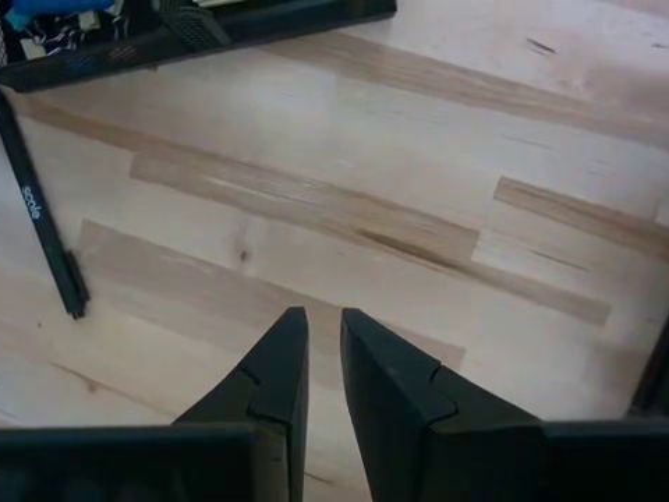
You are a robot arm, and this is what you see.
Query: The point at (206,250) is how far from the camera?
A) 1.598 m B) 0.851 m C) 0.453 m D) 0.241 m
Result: D
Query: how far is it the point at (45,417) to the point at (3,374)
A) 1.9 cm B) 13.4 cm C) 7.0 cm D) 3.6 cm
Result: D
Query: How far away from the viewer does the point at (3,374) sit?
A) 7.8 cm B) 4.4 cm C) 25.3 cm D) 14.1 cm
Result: C
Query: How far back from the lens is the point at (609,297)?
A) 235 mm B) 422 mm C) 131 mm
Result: A
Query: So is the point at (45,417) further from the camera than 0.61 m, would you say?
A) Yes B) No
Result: B
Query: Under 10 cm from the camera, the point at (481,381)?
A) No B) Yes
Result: A
